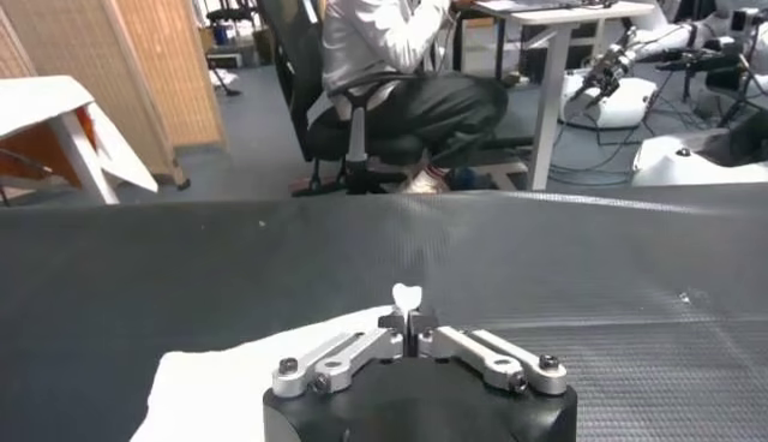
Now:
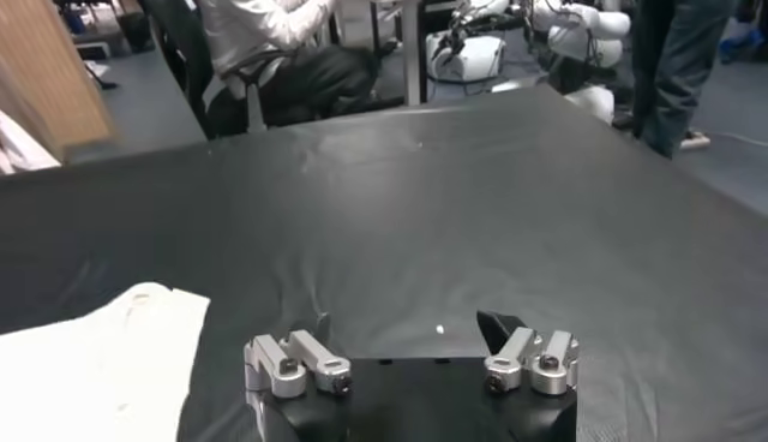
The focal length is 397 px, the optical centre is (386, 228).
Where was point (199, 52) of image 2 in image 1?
[313, 65]
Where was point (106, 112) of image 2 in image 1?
[220, 118]
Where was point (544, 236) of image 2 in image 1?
out of view
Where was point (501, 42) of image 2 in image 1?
[653, 86]
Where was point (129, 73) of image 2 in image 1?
[251, 83]
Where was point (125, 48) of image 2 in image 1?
[254, 60]
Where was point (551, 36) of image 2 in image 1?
[759, 84]
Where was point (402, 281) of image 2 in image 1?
out of view
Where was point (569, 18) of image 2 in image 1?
out of view
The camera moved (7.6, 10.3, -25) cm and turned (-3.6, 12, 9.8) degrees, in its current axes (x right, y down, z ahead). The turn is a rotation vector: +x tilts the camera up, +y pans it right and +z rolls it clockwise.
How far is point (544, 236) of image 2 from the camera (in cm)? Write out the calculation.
Match in image 1: out of view, so can't triangulate
Depth ≈ 36.3 cm
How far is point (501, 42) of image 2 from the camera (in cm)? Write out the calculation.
Match in image 1: (653, 86)
Lens distortion: small
Without the rotation = (653, 86) rotated by (3.6, -12, -9.8) degrees = (525, 40)
Disparity in x = 525 - 501 = 24 px
Pixels from centre = 525 - 386 = 139 px
Depth = (focal length × move right - pixels from centre × move ahead) / disparity = (397 × 7.6 - 139 × (-25)) / 24 = (3017.2 - (-3475)) / 24 = 6492.2 / 24 = 270.5 cm
